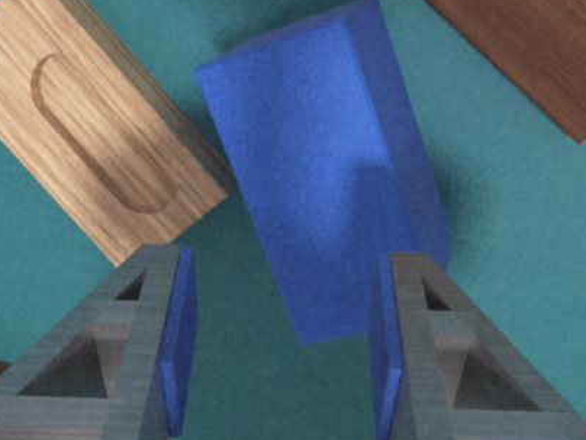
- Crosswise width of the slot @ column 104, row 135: 2.0 cm
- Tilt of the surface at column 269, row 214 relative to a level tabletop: 0°
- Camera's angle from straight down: 26°
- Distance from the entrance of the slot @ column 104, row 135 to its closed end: 0.4 cm
